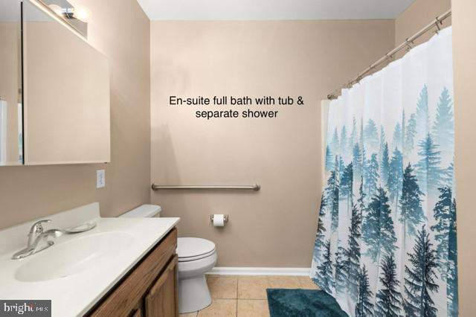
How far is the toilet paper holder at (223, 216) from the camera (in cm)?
218.9
